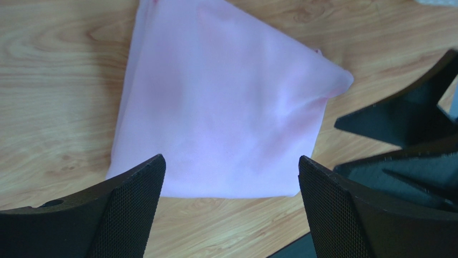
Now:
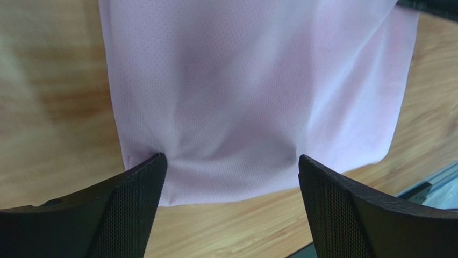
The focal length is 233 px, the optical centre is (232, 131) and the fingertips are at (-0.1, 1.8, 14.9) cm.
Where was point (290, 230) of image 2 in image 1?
[268, 231]
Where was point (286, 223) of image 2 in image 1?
[263, 225]
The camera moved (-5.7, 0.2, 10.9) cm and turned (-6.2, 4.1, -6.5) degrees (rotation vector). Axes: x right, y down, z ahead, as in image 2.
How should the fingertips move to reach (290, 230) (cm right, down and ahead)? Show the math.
Match in image 1: (268, 231)
Lens distortion: small
Without the rotation = (268, 231) rotated by (6.2, -4.1, 6.5) degrees = (240, 204)
Parallax in x = 240 − 290 = -50 px
Pixels from centre = 240 − 232 = 8 px
Depth = (focal length × move right − pixels from centre × move ahead) ÷ parallax = (233 × (-5.7) − 8 × 10.9) ÷ (-50) = (-1328.1 − 87.2) ÷ (-50) = -1415.3 ÷ (-50) = 28.3 cm
Right of the camera ≈ 7.1 cm
Down from the camera ≈ 12.3 cm
From the fingertips = (right, down, depth) − fingertips = (7.1, 12.3, 28.3) − (-0.1, 1.8, 14.9) = (7.2, 10.5, 13.4) cm
Is that point where the fingertips would close? no
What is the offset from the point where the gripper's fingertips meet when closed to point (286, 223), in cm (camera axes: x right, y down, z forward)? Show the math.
Match in image 1: (263, 225)
Lens distortion: small
Without the rotation = (263, 225) rotated by (6.2, -4.1, 6.5) degrees = (236, 198)
Parallax in x = 236 − 286 = -50 px
Pixels from centre = 236 − 232 = 4 px
Depth = (focal length × move right − pixels from centre × move ahead) ÷ parallax = (233 × (-5.7) − 4 × 10.9) ÷ (-50) = (-1328.1 − 43.6) ÷ (-50) = -1371.7 ÷ (-50) = 27.4 cm
Right of the camera ≈ 6.4 cm
Down from the camera ≈ 11.0 cm
From the fingertips = (right, down, depth) − fingertips = (6.4, 11.0, 27.4) − (-0.1, 1.8, 14.9) = (6.5, 9.2, 12.5) cm
Is that point where the fingertips would close? no
